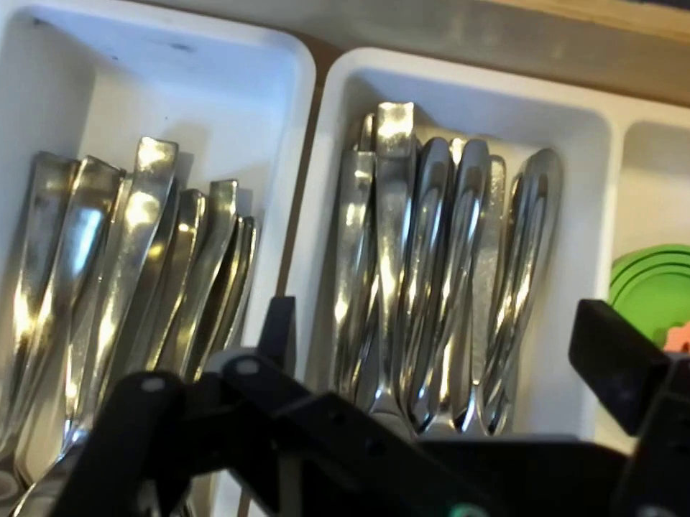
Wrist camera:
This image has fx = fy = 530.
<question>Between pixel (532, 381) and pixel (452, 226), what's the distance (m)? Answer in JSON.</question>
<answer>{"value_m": 0.078}</answer>
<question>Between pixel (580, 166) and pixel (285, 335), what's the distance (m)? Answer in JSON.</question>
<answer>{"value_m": 0.172}</answer>
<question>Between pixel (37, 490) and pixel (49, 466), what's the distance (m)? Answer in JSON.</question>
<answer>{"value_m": 0.009}</answer>
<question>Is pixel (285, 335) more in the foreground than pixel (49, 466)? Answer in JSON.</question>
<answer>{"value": true}</answer>
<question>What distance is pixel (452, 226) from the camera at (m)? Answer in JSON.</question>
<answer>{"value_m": 0.240}</answer>
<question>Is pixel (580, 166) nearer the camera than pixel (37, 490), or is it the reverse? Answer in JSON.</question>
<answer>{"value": "pixel (37, 490)"}</answer>
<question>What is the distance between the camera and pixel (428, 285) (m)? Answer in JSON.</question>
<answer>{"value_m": 0.234}</answer>
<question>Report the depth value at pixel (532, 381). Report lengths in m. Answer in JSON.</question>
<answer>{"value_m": 0.236}</answer>
